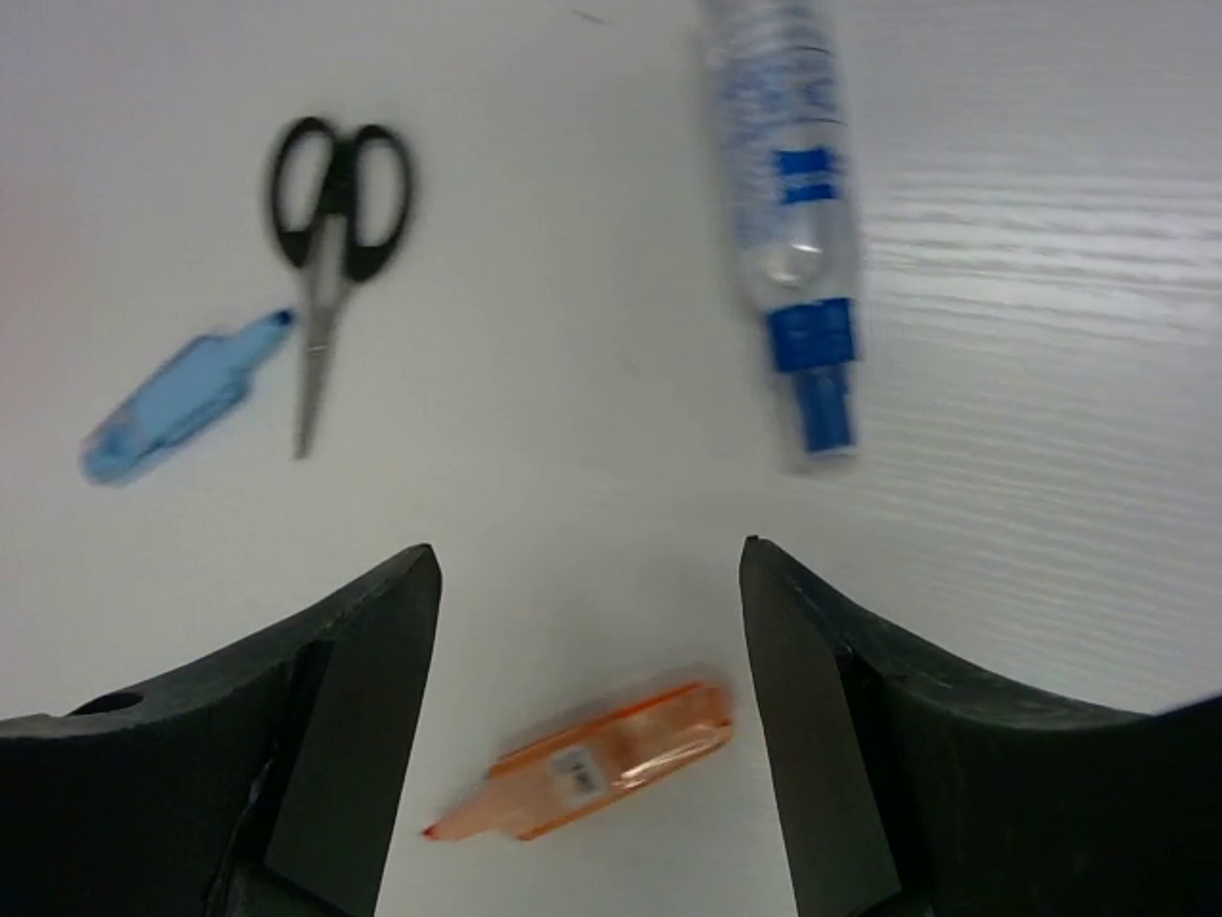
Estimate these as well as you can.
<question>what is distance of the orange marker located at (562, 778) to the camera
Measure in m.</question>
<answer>Looks like 0.229 meters.</answer>
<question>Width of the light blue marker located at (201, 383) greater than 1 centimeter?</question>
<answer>Yes</answer>
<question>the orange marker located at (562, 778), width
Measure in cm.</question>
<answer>2.5 centimeters, roughly.</answer>
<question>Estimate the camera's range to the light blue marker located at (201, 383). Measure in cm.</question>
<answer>26.9 centimeters or so.</answer>
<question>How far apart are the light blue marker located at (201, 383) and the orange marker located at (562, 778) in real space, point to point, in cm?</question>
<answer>That's roughly 18.6 centimeters.</answer>
